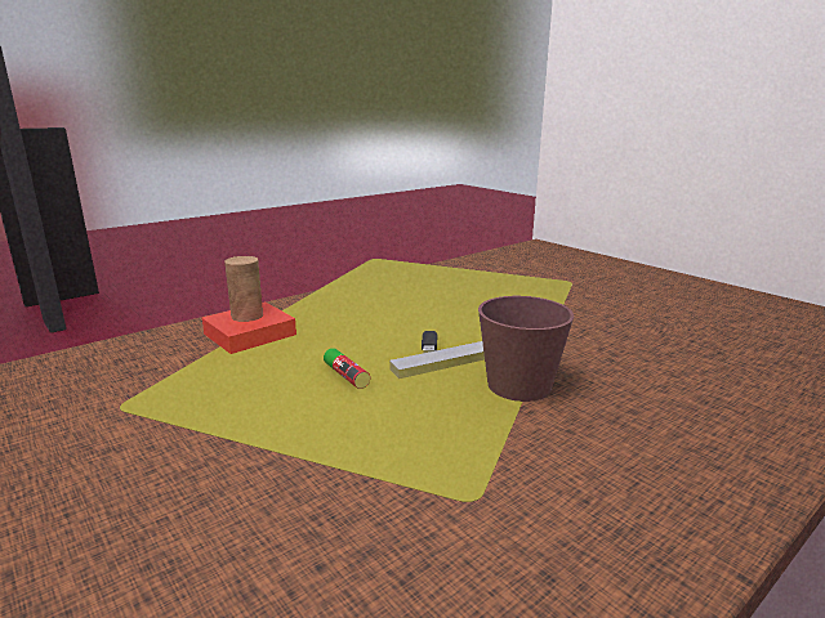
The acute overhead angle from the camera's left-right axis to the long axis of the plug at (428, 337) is 87 deg.
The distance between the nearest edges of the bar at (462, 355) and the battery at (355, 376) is 3.1 centimetres.
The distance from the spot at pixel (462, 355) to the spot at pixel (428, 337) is 5.9 centimetres.
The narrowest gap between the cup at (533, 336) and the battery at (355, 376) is 11.2 centimetres.
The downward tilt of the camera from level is 21 deg.
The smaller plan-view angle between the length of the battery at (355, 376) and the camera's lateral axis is 55 deg.
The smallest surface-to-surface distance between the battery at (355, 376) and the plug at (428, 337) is 8.3 centimetres.
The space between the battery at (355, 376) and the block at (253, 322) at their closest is 8.9 centimetres.
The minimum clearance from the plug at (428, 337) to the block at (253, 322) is 14.9 centimetres.
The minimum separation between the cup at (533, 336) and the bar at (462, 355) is 3.1 centimetres.
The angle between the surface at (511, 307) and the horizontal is 80 deg.
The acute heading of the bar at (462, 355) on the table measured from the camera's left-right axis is 26 deg.
